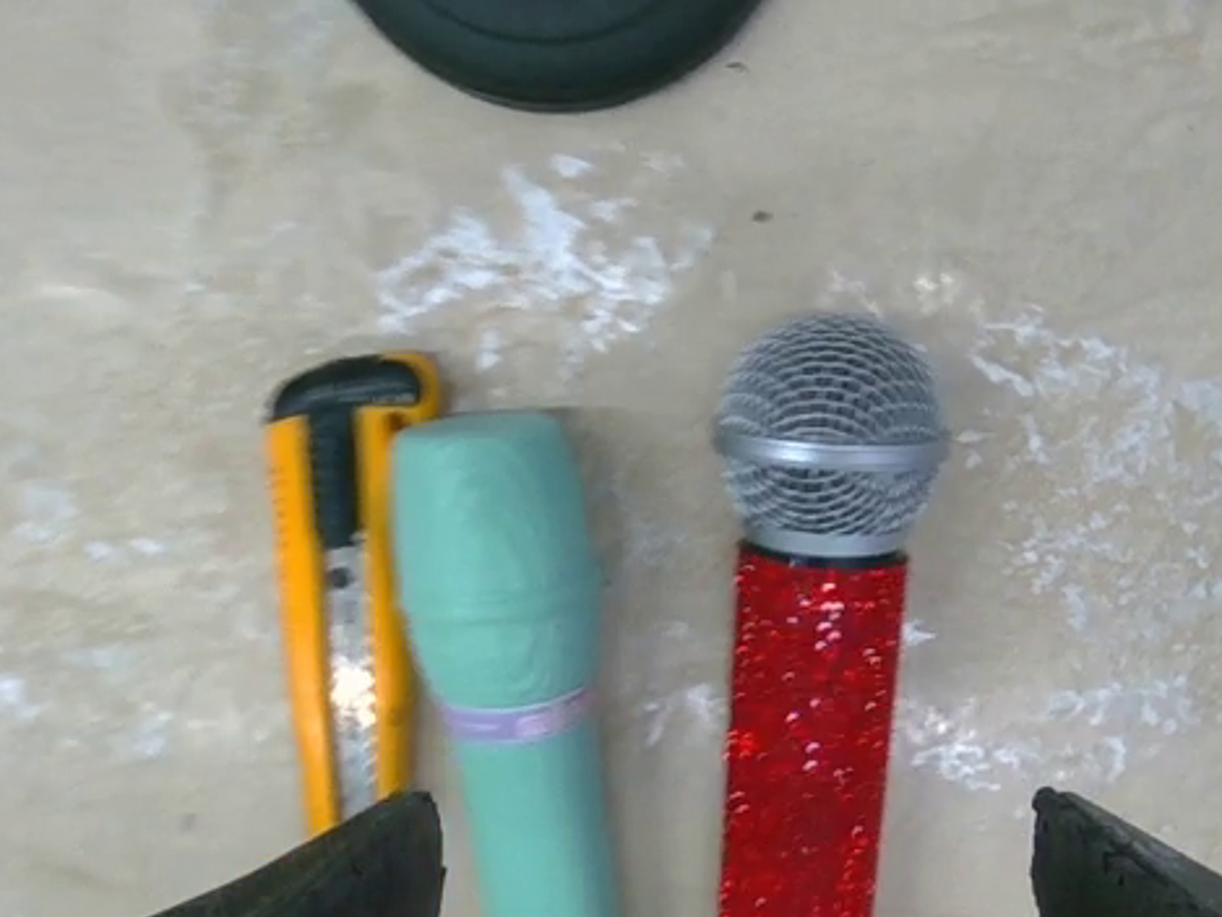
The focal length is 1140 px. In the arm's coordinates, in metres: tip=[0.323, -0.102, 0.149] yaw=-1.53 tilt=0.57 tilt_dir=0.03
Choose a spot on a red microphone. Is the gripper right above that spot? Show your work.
Red microphone: at (814, 842)
Going straight down, the gripper lands at: (737, 625)
Offset right in the image ≈ 0.017 m
Offset up in the image ≈ -0.052 m
Image right, in the arm's axes = (cos(yaw), sin(yaw)) = (cos(-1.53), sin(-1.53)) = (0.041, -0.999)
Image up, in the arm's axes = (-sin(yaw), cos(yaw)) = (0.999, 0.041)
Move = offset right * image right + offset up * image up = 0.017 * (0.041, -0.999) + (-0.052) * (0.999, 0.041) = (-0.051, -0.019) m
New position = tip + move = (0.323, -0.102) + (-0.051, -0.019) = (0.272, -0.121) m
Distance to move = sqrt((-0.051)^2 + (-0.019)^2) = 0.054 m
Lined up (within 0.02 m)? 0.054 >= 0.02, so no
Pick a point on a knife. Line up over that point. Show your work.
Knife: at (342, 605)
Going straight down, the gripper lands at: (737, 625)
Offset right in the image ≈ -0.095 m
Offset up in the image ≈ -0.001 m
Image right, in the arm's axes = (cos(yaw), sin(yaw)) = (cos(-1.53), sin(-1.53)) = (0.041, -0.999)
Image up, in the arm's axes = (-sin(yaw), cos(yaw)) = (0.999, 0.041)
Move = offset right * image right + offset up * image up = -0.095 * (0.041, -0.999) + (-0.001) * (0.999, 0.041) = (-0.005, 0.095) m
New position = tip + move = (0.323, -0.102) + (-0.005, 0.095) = (0.318, -0.007) m
Distance to move = sqrt((-0.005)^2 + 0.095^2) = 0.095 m
Lined up before the move (within 0.02 m)? 0.095 >= 0.02, so no
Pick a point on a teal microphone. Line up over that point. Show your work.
Teal microphone: at (525, 761)
Going straight down, the gripper lands at: (737, 625)
Offset right in the image ≈ -0.048 m
Offset up in the image ≈ -0.032 m
Image right, in the arm's axes = (cos(yaw), sin(yaw)) = (cos(-1.53), sin(-1.53)) = (0.041, -0.999)
Image up, in the arm's axes = (-sin(yaw), cos(yaw)) = (0.999, 0.041)
Move = offset right * image right + offset up * image up = -0.048 * (0.041, -0.999) + (-0.032) * (0.999, 0.041) = (-0.034, 0.047) m
New position = tip + move = (0.323, -0.102) + (-0.034, 0.047) = (0.289, -0.055) m
Distance to move = sqrt((-0.034)^2 + 0.047^2) = 0.058 m
Lined up before the move (within 0.02 m)? 0.058 >= 0.02, so no
